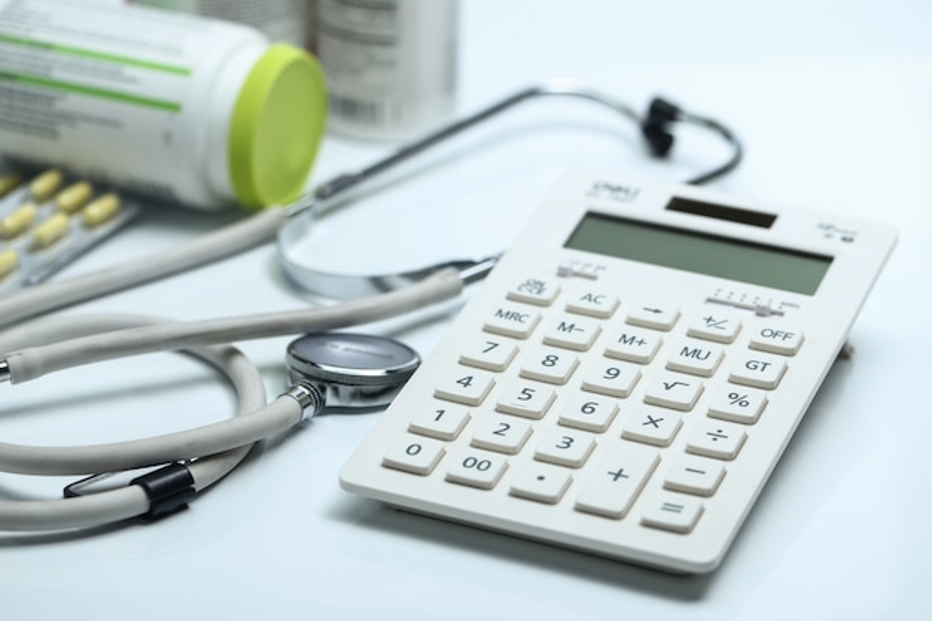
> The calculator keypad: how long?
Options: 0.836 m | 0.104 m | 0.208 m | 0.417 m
0.104 m
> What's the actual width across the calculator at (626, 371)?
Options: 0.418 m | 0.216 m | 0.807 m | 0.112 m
0.112 m
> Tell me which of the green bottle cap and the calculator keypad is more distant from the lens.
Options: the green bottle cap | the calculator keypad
the green bottle cap
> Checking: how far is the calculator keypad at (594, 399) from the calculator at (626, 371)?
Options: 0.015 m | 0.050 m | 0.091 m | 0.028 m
0.015 m
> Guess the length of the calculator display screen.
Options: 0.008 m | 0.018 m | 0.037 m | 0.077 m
0.077 m
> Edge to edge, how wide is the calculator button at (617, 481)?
0.014 m.
